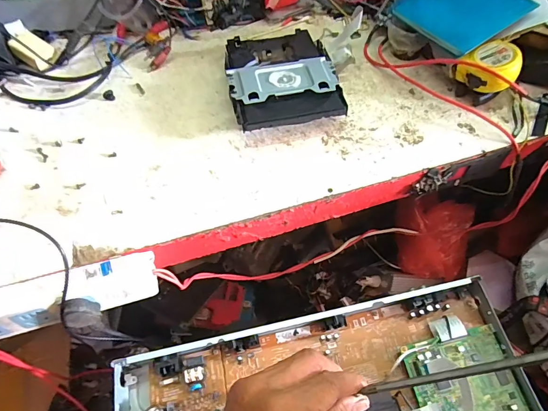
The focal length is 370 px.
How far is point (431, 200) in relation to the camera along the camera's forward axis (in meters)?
0.709

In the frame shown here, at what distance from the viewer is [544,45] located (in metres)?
0.482

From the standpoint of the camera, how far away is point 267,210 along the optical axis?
41.1 centimetres

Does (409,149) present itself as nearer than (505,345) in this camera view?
No

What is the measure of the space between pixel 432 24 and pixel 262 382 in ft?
1.639

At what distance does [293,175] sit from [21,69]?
42.1 cm

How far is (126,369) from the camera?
0.405 meters

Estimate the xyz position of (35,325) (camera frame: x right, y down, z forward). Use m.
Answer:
(-0.234, 0.121, 0.388)

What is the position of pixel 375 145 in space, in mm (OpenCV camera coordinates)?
(128, -73, 458)

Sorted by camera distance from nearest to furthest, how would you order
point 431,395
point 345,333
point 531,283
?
point 431,395, point 345,333, point 531,283

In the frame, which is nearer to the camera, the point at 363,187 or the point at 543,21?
the point at 363,187

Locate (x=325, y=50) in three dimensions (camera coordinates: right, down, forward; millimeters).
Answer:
(74, -210, 521)

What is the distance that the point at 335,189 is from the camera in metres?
0.423

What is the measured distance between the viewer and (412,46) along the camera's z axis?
0.537 meters

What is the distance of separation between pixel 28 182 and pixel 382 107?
435mm

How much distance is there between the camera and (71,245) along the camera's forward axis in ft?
1.319

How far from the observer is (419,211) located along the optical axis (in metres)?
0.637

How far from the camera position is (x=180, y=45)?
2.010 ft

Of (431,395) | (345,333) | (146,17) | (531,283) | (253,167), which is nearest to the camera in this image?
(431,395)

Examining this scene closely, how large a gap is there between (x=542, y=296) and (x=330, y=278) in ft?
1.219

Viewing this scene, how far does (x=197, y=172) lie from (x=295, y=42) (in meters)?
0.244

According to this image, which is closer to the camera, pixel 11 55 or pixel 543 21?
pixel 543 21

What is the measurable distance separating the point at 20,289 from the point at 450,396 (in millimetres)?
442
